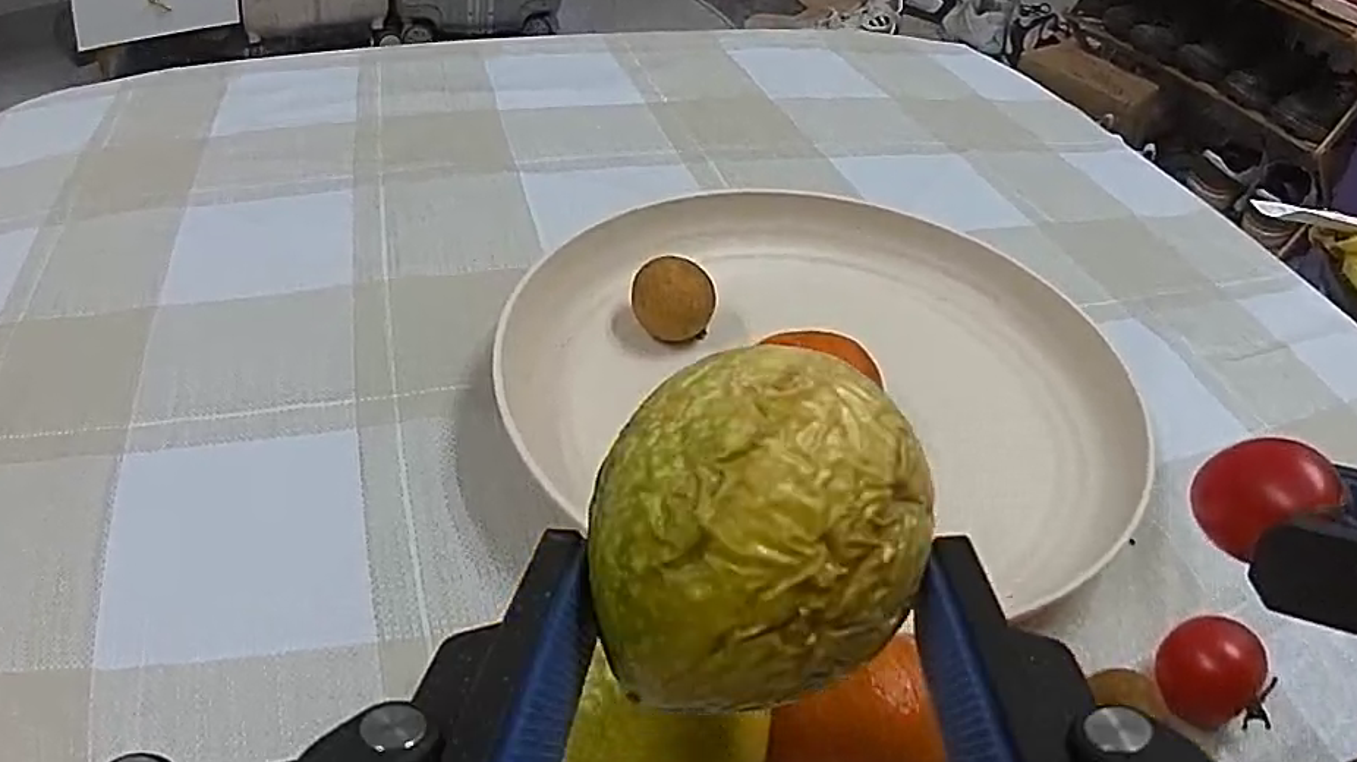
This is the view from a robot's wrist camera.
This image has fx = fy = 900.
[request] Treated as a south-up map, would the small brown fruit seen at <668, 292> lie to the north of the wrinkled yellow-green fruit seen at <765, 490>?
[reply] no
[request] Cropping slivers off the image's lower edge, which object is lost sooner, the small brown fruit seen at <668, 292> or the wrinkled yellow-green fruit seen at <765, 490>?
[reply] the wrinkled yellow-green fruit
[request] Would the lens need a longer focus distance for the small brown fruit seen at <668, 292> than for the wrinkled yellow-green fruit seen at <765, 490>?
[reply] yes
